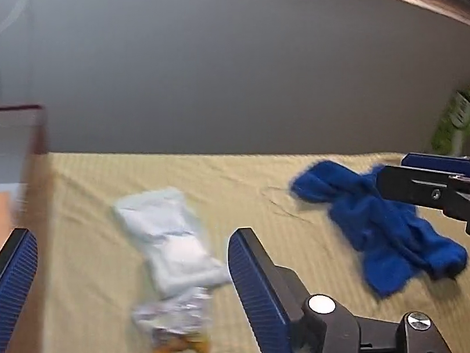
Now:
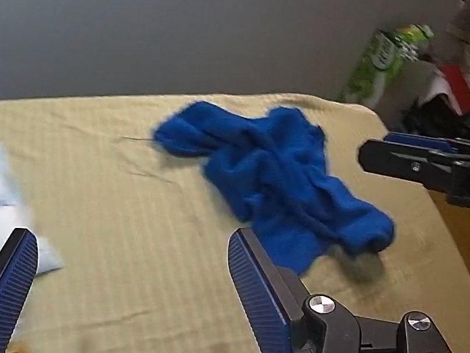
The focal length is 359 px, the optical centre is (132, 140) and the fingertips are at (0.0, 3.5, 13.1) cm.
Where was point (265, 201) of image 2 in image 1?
[374, 235]
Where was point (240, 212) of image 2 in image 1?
[356, 243]
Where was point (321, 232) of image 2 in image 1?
[413, 260]
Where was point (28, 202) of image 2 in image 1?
[203, 232]
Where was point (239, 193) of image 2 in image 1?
[356, 229]
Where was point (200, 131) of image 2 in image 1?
[325, 183]
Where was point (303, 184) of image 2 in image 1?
[400, 223]
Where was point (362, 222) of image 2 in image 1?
[443, 251]
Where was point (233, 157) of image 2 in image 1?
[351, 202]
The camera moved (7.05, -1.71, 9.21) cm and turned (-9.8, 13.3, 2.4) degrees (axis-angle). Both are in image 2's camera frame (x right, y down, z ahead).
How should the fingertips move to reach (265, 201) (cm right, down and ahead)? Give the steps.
Match in image 1: (374, 235)
Lens distortion: too large to triangulate
Depth by eye ~ 27.9 cm
Right of the camera ~ 11.0 cm
Down from the camera ~ 5.1 cm
From the fingertips = (right, down, depth) - fingertips = (11.0, 5.1, 27.9) - (0.0, 3.5, 13.1) = (11.0, 1.6, 14.8) cm
Is that point where the fingertips would close? no
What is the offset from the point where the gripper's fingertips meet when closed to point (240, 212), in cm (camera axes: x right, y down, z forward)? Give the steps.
Match in image 1: (356, 243)
Lens distortion: too large to triangulate
Depth by eye ~ 27.6 cm
Right of the camera ~ 8.7 cm
Down from the camera ~ 5.8 cm
From the fingertips = (right, down, depth) - fingertips = (8.7, 5.8, 27.6) - (0.0, 3.5, 13.1) = (8.7, 2.3, 14.5) cm
Is that point where the fingertips would close? no
